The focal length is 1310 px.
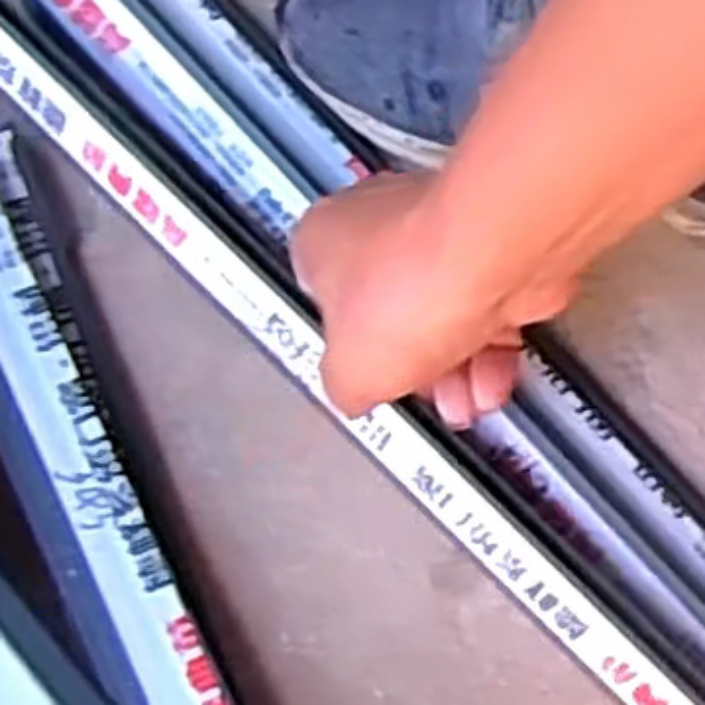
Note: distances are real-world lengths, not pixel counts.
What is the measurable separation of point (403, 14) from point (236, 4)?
0.275ft

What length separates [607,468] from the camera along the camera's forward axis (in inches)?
21.10

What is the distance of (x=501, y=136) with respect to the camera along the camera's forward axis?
352 mm

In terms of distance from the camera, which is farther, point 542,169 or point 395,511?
point 395,511

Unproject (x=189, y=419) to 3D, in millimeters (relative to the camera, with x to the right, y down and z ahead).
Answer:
(-66, 27, 537)

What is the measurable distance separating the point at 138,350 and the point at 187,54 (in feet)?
0.43

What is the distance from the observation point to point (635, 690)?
0.50m

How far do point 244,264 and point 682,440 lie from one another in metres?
0.20

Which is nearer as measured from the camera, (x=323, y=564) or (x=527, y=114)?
(x=527, y=114)

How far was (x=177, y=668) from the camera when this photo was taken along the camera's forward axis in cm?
48.8

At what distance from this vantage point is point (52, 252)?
54.7cm

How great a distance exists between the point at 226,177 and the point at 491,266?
19.5cm

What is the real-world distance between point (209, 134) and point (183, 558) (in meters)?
0.18

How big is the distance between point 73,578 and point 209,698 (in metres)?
0.07

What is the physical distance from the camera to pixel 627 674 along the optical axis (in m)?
0.50

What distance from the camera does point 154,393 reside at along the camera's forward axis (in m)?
0.54

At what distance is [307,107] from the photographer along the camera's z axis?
0.57 m

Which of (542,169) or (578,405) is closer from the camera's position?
(542,169)

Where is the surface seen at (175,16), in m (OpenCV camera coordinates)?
(-0.078, -0.148, 0.574)

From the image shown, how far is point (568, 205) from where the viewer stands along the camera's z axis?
36.4cm

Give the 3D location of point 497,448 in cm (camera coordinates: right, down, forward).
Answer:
(5.8, 3.8, 52.5)
